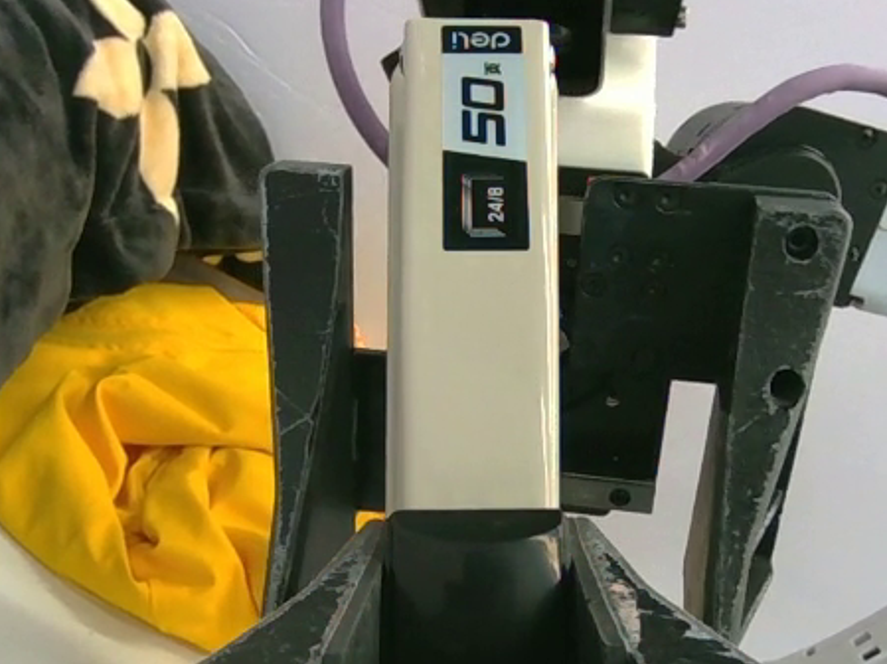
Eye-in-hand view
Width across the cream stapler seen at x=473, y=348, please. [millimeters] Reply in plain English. The cream stapler seen at x=473, y=348 is approximately 26 millimeters in width.
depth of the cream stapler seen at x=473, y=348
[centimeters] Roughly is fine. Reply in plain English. Seen from the camera, the cream stapler seen at x=473, y=348 lies at a depth of 13 centimeters.
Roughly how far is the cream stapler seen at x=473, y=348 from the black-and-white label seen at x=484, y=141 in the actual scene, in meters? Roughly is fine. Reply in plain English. From the cream stapler seen at x=473, y=348 to the black-and-white label seen at x=484, y=141 it is 0.03 meters.
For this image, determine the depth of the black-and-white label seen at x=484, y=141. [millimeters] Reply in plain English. The distance from the camera to the black-and-white label seen at x=484, y=141 is 133 millimeters.
